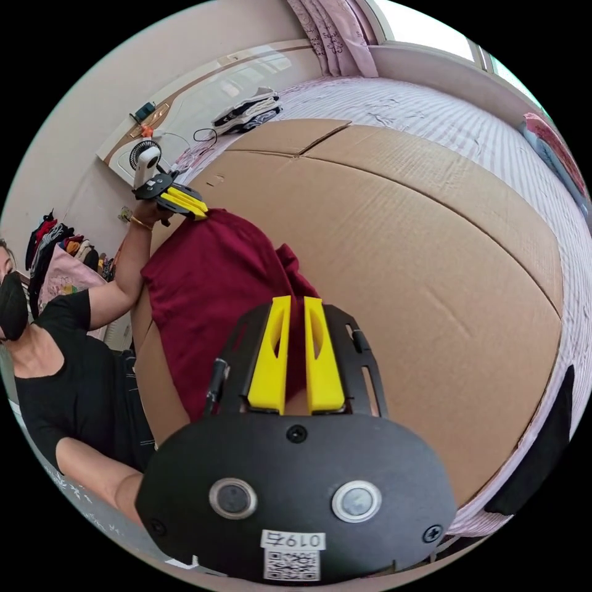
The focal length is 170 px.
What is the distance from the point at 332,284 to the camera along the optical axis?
1.041 ft

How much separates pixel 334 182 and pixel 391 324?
392 mm

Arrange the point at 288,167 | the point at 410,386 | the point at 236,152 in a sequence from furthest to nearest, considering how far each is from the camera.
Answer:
the point at 236,152 → the point at 288,167 → the point at 410,386

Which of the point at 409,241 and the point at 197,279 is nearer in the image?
the point at 409,241

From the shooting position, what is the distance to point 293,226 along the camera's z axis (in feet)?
1.296

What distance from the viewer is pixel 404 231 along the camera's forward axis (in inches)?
11.77

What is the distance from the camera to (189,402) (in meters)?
0.310

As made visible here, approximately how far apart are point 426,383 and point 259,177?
75.1 centimetres

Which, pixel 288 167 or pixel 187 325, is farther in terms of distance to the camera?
pixel 288 167

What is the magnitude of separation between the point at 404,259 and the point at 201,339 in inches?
18.15

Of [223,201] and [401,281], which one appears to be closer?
[401,281]

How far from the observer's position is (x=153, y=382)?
0.428 m

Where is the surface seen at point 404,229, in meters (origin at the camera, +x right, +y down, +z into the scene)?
(0.225, -0.147, 0.300)

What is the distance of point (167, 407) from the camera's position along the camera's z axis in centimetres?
37.4

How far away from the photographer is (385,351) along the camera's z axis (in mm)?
251

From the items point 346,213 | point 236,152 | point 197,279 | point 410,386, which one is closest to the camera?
point 410,386

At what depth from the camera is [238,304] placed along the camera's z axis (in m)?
0.350

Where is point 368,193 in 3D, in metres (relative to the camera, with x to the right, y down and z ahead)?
(0.179, -0.262, 0.356)

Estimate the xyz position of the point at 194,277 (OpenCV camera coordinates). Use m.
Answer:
(-0.286, -0.066, 0.435)

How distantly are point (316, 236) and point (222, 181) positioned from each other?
2.016 ft

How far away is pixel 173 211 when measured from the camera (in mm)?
419

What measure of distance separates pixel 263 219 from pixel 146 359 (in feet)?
2.116

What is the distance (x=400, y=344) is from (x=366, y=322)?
2.68 inches
